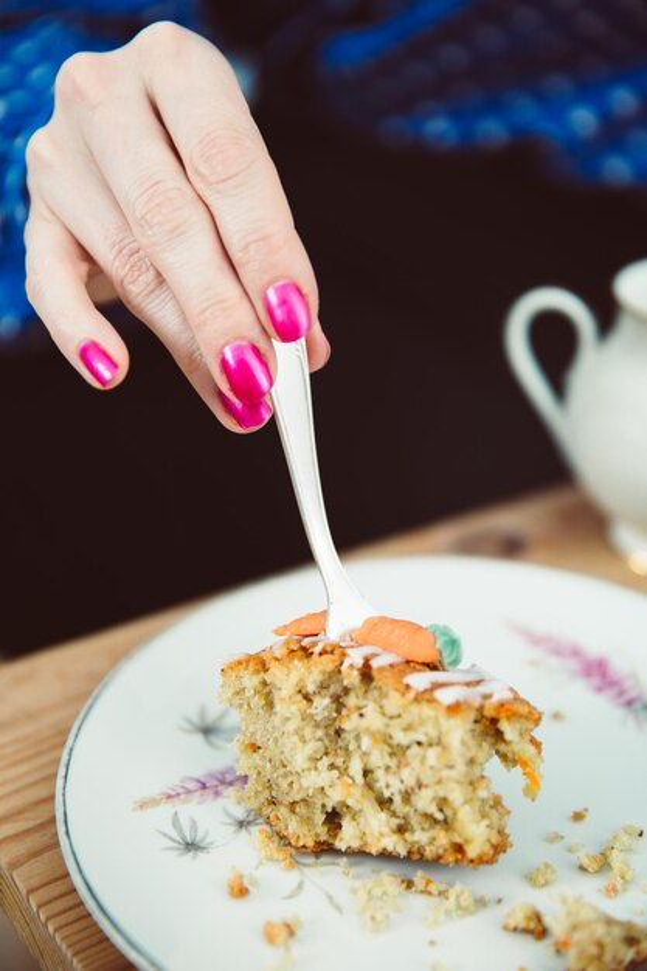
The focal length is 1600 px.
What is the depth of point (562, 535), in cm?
54.7
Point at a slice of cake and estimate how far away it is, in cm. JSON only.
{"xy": [377, 742], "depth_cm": 37.1}
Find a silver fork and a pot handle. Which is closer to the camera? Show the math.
Silver fork: pixel (309, 487), depth ~ 39.9 cm
Pot handle: pixel (529, 359), depth ~ 54.2 cm
Comparison: 39.9 < 54.2
Closer to the camera: silver fork
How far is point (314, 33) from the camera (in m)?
0.582
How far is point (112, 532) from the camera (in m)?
0.596
